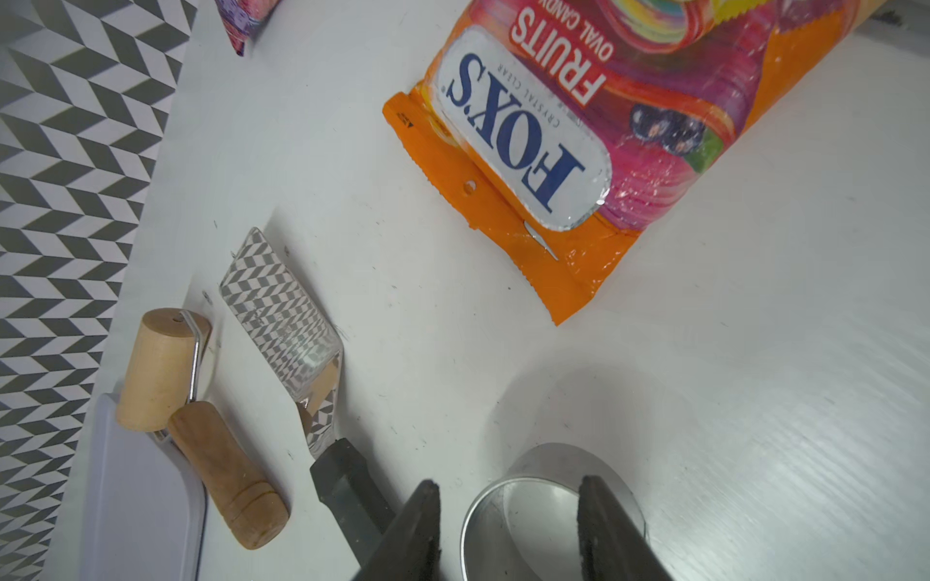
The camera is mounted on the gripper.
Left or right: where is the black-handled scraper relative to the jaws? left
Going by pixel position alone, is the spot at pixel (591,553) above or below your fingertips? below
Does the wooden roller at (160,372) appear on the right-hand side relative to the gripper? no
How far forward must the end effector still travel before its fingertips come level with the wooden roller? 13.6 centimeters
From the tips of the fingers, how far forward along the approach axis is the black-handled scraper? 12.2 centimeters
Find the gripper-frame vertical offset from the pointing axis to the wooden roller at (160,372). down: 7.0 centimeters
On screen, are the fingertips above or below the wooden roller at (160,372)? below
